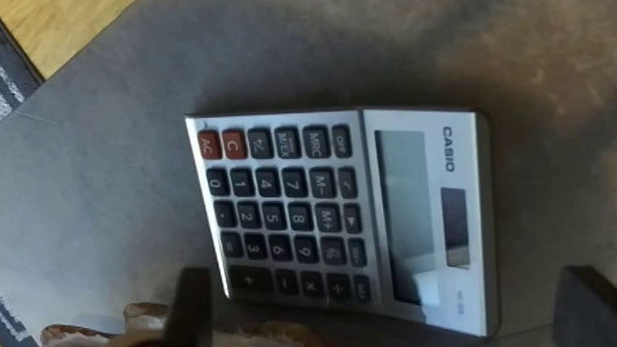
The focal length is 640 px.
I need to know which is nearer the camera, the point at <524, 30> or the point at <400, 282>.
point at <524, 30>
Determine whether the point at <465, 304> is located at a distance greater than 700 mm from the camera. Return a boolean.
false
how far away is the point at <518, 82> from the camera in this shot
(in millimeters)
258
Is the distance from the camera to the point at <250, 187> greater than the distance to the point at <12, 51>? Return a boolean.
false
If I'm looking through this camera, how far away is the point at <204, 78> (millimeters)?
307
